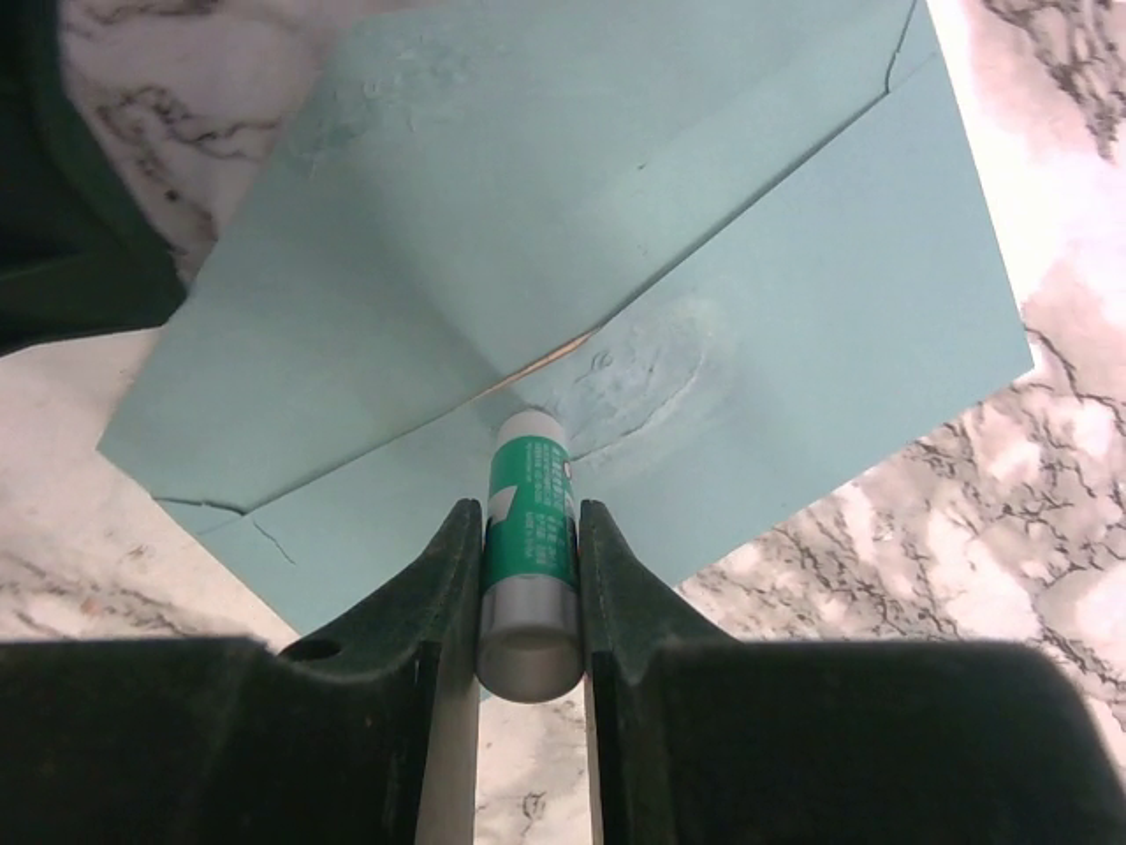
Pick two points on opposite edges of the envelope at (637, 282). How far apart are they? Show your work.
True size ≈ 21.2 cm
Edge pixels: (158, 346), (990, 236)
Size in the image = √((990 − 158)² + (346 − 236)²) = 839 px
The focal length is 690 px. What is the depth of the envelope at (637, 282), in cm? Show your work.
Depth = focal length × true size ÷ size in the image = 690 × 21.2 ÷ 839 = 17.4 cm
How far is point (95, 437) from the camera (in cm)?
16.7
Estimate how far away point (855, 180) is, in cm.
17.0
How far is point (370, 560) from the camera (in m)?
0.19
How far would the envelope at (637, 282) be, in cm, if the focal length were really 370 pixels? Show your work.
Depth = focal length × true size ÷ size in the image = 370 × 21.2 ÷ 839 = 9.3 cm
